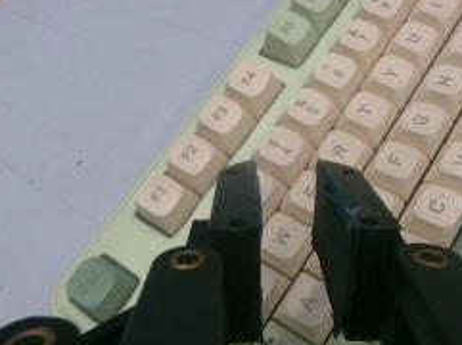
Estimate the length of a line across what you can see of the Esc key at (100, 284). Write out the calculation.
Actual span: about 1.8 cm
Edges: (83, 309), (117, 263)
Apparent span = sqrt((117 - 83)^2 + (309 - 263)^2) = 57 px
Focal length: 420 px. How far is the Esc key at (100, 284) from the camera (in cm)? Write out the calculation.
Distance = focal length * actual span / apparent span = 420 * 1.8 / 57 = 13.3 cm
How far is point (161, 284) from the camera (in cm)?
7.1
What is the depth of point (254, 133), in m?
0.160
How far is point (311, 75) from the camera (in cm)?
15.9
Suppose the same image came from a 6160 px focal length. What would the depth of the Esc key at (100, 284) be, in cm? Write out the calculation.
Distance = focal length * actual span / apparent span = 6160 * 1.8 / 57 = 194.5 cm
